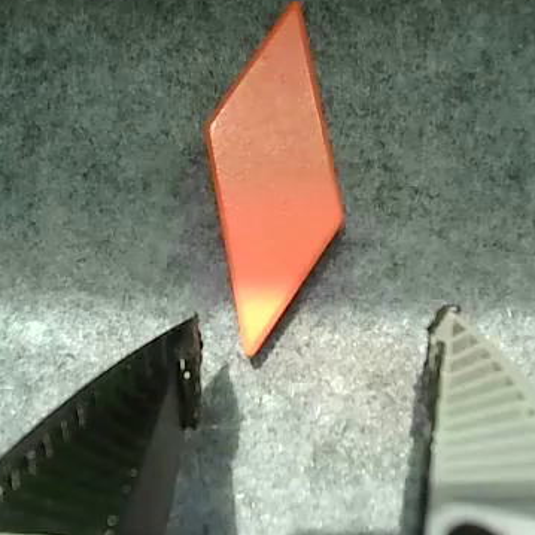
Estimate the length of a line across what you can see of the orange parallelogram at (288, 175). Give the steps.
Physical size ≈ 2.5 cm
Edges: (215, 189), (333, 168)
Size in pixels = √((333 - 215)² + (189 - 168)²) = 120 px
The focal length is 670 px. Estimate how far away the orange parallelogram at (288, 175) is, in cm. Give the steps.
Distance from the camera = focal length × physical size / size in pixels = 670 × 2.5 / 120 = 14.0 cm
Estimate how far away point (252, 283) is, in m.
0.14
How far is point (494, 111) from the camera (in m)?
0.15
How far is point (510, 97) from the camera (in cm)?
14.9
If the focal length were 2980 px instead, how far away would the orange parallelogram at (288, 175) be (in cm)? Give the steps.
Distance from the camera = focal length × physical size / size in pixels = 2980 × 2.5 / 120 = 62.1 cm
